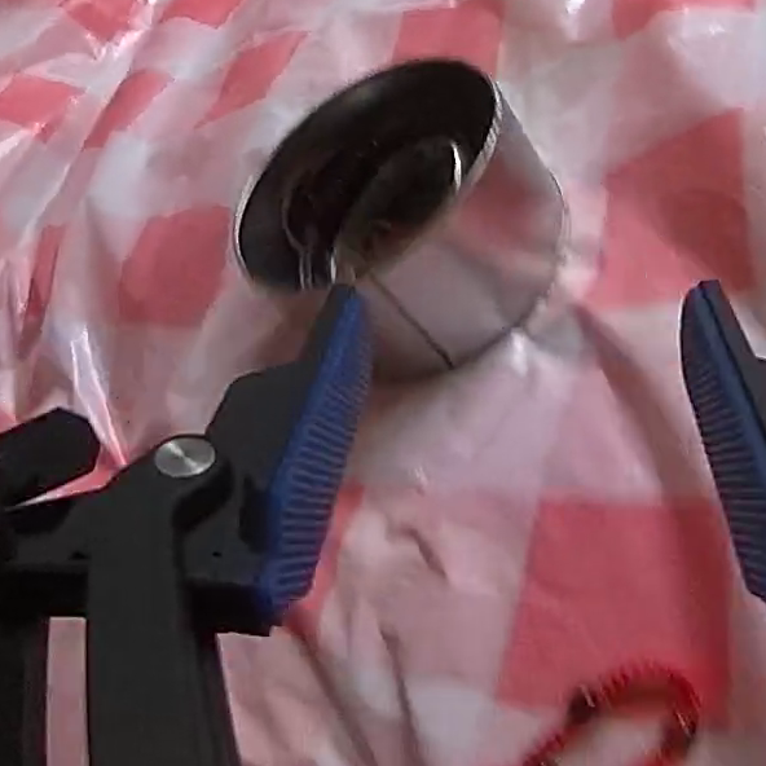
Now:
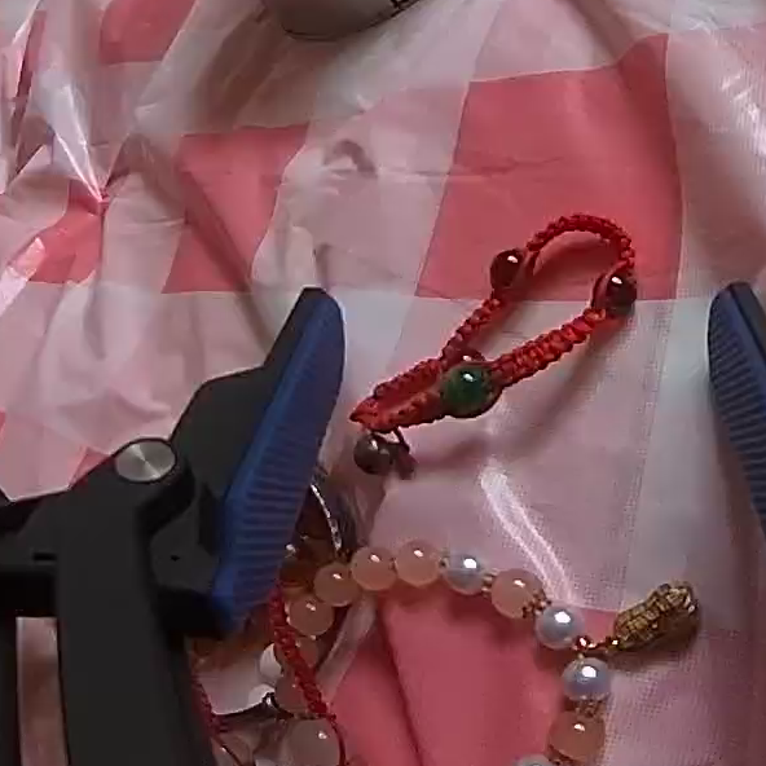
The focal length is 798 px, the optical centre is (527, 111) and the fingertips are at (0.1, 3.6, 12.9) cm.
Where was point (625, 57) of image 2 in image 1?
[696, 503]
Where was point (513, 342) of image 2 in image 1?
[590, 764]
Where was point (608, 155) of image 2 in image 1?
[676, 600]
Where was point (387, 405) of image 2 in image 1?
out of view
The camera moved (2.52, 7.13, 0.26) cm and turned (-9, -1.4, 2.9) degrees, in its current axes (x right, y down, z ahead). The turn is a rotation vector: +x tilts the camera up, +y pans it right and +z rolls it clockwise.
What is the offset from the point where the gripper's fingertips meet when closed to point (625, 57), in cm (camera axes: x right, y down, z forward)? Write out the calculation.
Same point in image 1: (696, 503)
Lens distortion: too large to triangulate
Depth ≈ 16.8 cm
Right of the camera = (x − centre x) × depth ÷ focal length = (625 − 527) × 16.8 ÷ 798 = 2.1 cm
Down from the camera = (y − centre y) × depth ÷ focal length = (57 − 111) × 16.8 ÷ 798 = -1.1 cm
Offset = (right, down, depth) − fingertips = (2.1, -1.1, 16.8) − (0.1, 3.6, 12.9) = (2.0, -4.7, 3.9) cm
If I closed now, would that point be between the fingertips? no
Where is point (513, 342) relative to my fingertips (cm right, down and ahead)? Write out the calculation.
Same point in image 1: (590, 764)
Lens distortion: too large to triangulate
Depth ≈ 14.1 cm
Right of the camera = (x − centre x) × depth ÷ focal length = (513 − 527) × 14.1 ÷ 798 = -0.2 cm
Down from the camera = (y − centre y) × depth ÷ focal length = (342 − 111) × 14.1 ÷ 798 = 4.1 cm
Offset = (right, down, depth) − fingertips = (-0.2, 4.1, 14.1) − (0.1, 3.6, 12.9) = (-0.3, 0.5, 1.2) cm
If I closed now, would that point be between the fingertips? maybe
